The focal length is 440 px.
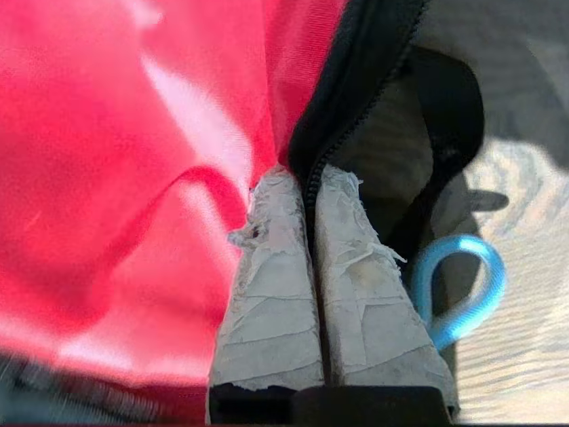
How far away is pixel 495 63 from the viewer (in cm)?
21.5

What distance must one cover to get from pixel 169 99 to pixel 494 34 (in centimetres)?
16.4

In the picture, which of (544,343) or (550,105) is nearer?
(550,105)

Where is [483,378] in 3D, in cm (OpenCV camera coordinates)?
(15.1, 12.5, 33.7)

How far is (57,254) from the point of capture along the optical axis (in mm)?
253

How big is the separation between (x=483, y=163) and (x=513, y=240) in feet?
0.185

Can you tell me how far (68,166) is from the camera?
245mm

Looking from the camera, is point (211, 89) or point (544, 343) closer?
point (211, 89)

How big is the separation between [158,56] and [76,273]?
0.444ft

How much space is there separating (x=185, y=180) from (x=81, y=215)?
0.069 m

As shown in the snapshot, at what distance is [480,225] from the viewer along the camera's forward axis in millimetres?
264

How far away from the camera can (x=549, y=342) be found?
30.2 cm

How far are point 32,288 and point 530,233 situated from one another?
0.970 ft

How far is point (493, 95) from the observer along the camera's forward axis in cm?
22.3

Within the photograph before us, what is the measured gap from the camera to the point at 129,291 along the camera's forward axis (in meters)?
0.251

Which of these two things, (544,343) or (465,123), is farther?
(544,343)

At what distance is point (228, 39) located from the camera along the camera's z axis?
0.679ft

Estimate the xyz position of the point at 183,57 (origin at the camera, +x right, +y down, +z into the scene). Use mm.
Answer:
(-52, -80, 218)

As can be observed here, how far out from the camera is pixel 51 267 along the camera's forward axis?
253mm

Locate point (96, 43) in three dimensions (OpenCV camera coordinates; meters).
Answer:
(-0.101, -0.091, 0.226)

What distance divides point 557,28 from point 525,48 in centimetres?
1.5
